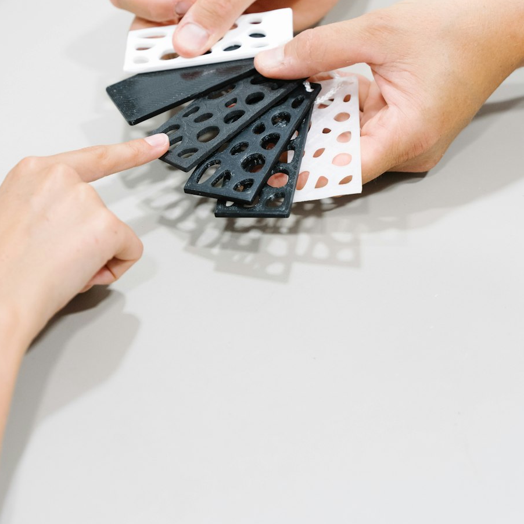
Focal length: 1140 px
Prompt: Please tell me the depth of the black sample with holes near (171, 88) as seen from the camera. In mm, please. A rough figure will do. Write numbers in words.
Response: Five hundred seventy-nine millimetres

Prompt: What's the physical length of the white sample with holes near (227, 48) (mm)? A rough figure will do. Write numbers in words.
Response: Ninety millimetres

